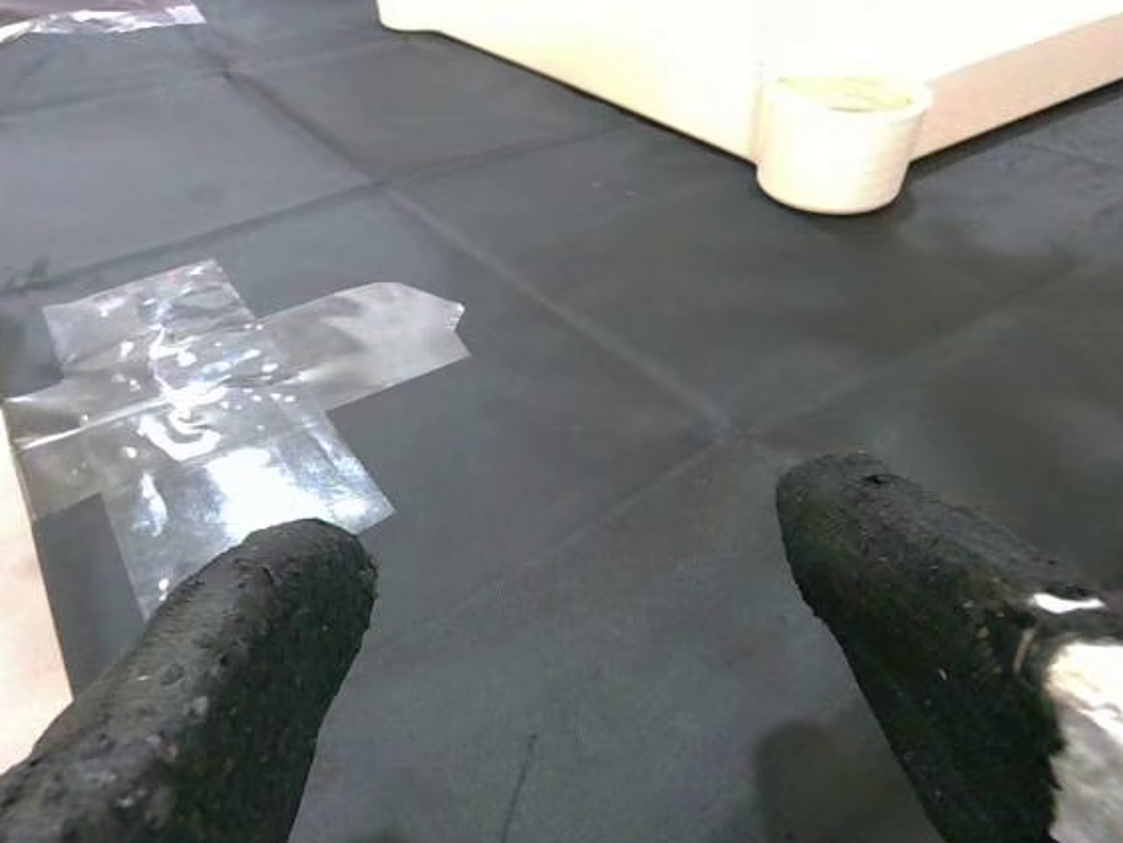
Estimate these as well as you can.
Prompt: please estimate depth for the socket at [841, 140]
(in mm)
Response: Around 284 mm.

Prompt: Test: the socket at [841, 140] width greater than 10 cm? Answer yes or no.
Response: No.

